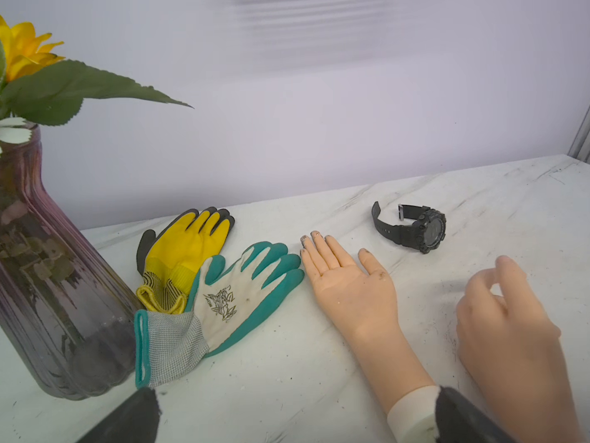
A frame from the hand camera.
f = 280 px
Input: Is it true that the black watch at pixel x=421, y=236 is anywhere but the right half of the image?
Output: No.
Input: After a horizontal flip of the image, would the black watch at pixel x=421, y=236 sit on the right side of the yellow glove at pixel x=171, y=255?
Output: No.
